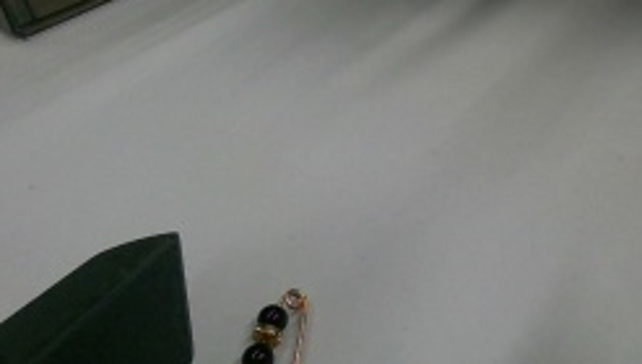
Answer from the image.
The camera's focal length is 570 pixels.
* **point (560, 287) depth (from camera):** 158mm
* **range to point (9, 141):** 197mm
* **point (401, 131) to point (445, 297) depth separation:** 47mm
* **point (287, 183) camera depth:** 186mm
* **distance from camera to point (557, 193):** 183mm
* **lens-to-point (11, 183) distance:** 185mm
